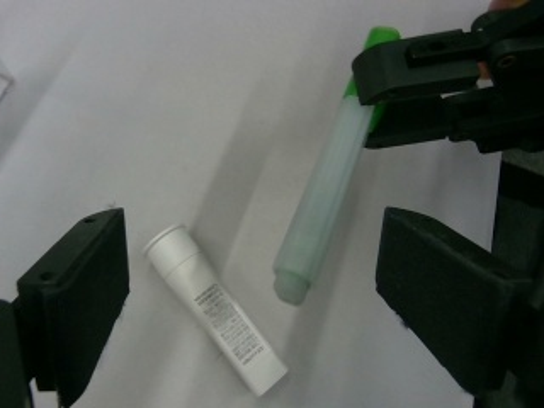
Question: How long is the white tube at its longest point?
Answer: 87 mm

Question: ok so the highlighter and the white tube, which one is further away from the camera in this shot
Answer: the white tube

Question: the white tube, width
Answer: 19 mm

